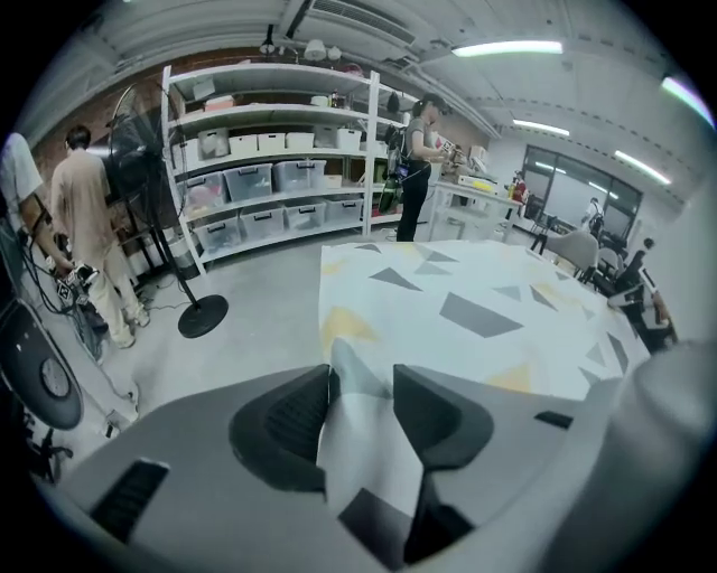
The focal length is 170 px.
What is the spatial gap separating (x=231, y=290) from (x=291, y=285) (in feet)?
1.711

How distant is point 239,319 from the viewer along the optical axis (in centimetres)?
98.9

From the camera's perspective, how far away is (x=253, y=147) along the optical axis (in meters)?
1.065

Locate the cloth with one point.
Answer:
[369, 447]

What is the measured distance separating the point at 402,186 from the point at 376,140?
3.021 ft

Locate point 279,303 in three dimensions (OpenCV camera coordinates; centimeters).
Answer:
(-57.2, 11.3, 113.9)

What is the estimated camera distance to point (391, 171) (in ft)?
4.293

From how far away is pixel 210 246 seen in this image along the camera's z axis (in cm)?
128.1

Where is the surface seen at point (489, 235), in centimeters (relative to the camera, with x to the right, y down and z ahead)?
(92.6, -37.8, 101.8)

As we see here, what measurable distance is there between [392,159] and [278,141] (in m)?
1.030

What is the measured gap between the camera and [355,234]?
2.170 m

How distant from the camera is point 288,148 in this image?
1244 millimetres

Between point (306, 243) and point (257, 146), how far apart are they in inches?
43.80

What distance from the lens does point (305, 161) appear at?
1.258 meters

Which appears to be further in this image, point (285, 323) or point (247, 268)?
point (247, 268)

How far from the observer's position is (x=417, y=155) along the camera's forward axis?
1094mm

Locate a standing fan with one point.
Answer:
(169, 225)

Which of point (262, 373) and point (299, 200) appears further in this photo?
point (299, 200)

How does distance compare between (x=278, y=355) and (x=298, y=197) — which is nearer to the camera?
(x=278, y=355)
